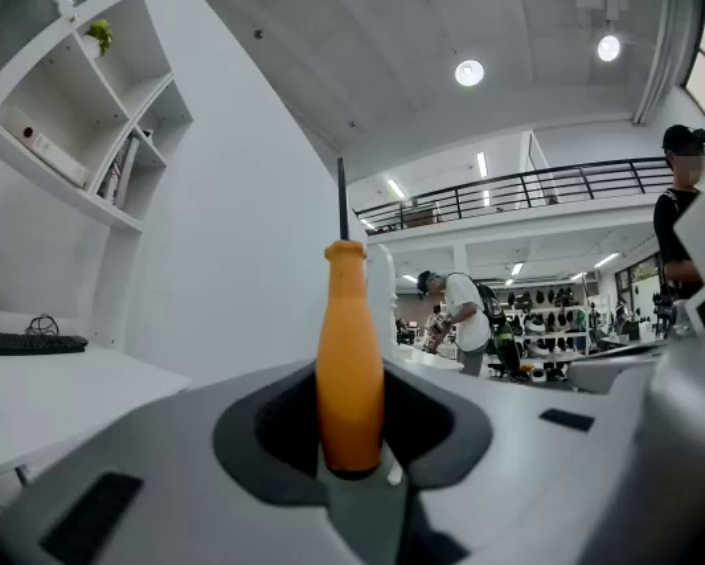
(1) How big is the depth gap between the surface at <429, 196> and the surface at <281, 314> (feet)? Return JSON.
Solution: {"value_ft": 8.4}
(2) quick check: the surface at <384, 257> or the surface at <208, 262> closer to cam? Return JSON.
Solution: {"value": "surface at <208, 262>"}
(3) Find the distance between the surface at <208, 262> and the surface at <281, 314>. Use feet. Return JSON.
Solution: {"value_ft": 2.0}
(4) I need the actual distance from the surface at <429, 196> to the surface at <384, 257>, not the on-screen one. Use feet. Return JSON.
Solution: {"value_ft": 11.1}
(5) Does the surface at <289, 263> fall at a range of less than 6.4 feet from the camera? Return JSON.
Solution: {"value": true}
